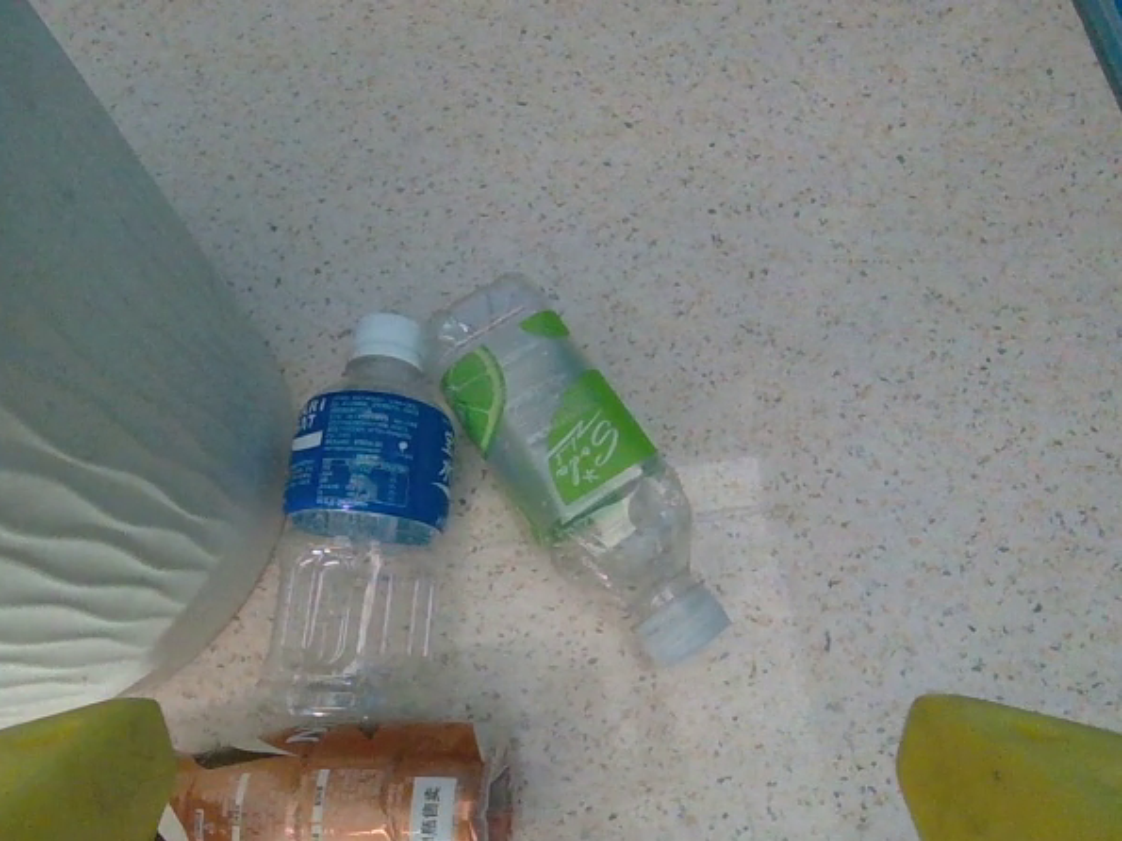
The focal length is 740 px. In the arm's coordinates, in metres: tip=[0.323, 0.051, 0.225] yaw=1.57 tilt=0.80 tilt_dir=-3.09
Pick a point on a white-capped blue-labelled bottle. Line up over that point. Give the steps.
White-capped blue-labelled bottle: pixel (374, 444)
Spot straight below the gripper: (560, 725)
Offset right in the picture ≈ -0.065 m
Offset up in the picture ≈ 0.097 m
Picture right, in the arm's axes = (cos(yaw), sin(yaw)) = (cos(1.57), sin(1.57)) = (0.001, 1.000)
Picture up, in the arm's axes = (-sin(yaw), cos(yaw)) = (-1.000, 0.001)
Move = offset right × picture right + offset up × picture up = -0.065 × (0.001, 1.000) + 0.097 × (-1.000, 0.001) = (-0.097, -0.065) m
New position = tip + move = (0.323, 0.051) + (-0.097, -0.065) = (0.226, -0.014) m
Distance to move = √((-0.097)² + (-0.065)²) = 0.117 m
Lined up already (within 0.02 m)? 0.117 ≥ 0.02, so no
